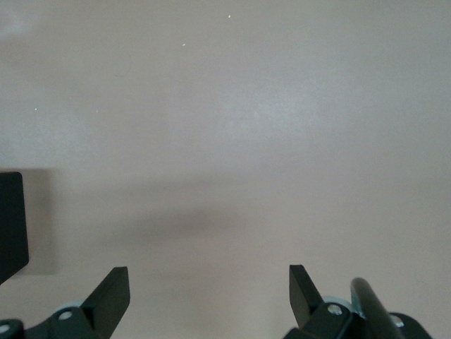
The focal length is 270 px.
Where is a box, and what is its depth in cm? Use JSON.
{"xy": [10, 223], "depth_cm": 57.4}
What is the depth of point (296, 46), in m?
0.57
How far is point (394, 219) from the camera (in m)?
0.61
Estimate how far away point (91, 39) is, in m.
0.58
